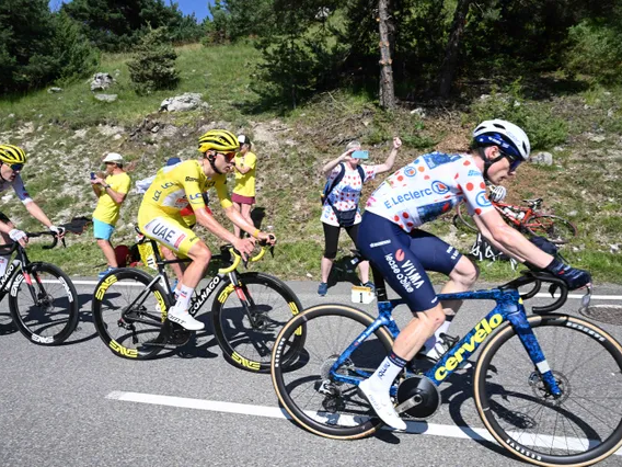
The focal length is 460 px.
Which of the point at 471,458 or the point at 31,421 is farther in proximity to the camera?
the point at 31,421

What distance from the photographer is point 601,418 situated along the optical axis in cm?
330

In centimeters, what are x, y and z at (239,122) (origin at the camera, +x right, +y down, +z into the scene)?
(-230, -356, 1470)

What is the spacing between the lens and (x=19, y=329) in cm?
521

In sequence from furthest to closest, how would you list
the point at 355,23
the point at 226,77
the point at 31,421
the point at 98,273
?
the point at 226,77 > the point at 355,23 > the point at 98,273 > the point at 31,421

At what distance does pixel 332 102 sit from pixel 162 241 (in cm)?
1137

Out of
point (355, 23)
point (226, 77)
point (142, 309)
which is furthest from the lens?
point (226, 77)

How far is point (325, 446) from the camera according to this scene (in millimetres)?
3224

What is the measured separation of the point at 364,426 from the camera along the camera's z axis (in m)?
3.29

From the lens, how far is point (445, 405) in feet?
12.0

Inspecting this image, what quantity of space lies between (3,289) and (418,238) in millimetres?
4809

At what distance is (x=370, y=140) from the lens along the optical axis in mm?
12671

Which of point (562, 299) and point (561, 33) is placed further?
point (561, 33)

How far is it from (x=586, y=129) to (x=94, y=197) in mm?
13362

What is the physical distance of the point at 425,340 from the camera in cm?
320

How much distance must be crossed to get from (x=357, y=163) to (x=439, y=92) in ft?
30.5

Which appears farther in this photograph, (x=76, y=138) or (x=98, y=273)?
(x=76, y=138)

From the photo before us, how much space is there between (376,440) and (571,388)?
143cm

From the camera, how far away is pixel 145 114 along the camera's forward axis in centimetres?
1624

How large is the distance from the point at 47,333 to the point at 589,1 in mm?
16088

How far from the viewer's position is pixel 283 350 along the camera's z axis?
3529mm

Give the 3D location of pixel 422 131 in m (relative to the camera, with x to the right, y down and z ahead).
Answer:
(3.07, -2.83, 12.81)

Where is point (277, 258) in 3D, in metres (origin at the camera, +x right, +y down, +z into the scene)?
(-0.62, 0.46, 8.54)
